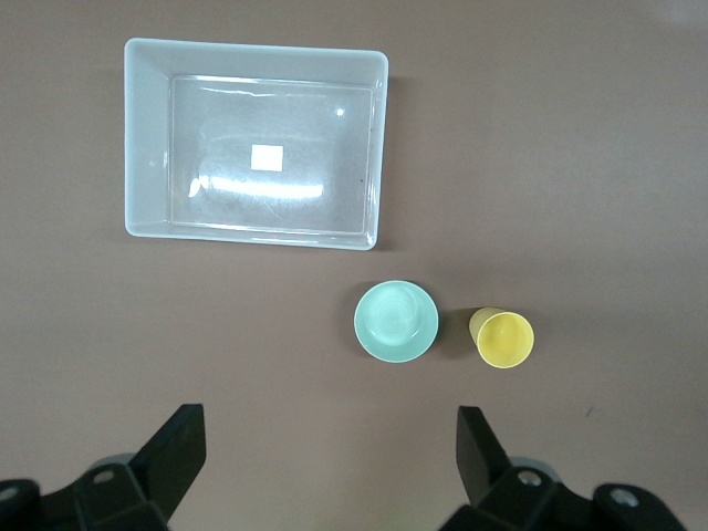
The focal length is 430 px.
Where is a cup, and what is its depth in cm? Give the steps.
Pixel: (502, 336)
Opposite edges: (472, 337), (533, 337)
Span in pixels = 533 - 472 = 61 px
True span ≈ 8.0 cm
Distance from the camera = focal length * true span / span in pixels = 430 * 8.0 / 61 = 56.4 cm
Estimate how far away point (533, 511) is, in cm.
9.2
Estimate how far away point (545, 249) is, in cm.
63.9
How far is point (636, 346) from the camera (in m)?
0.657
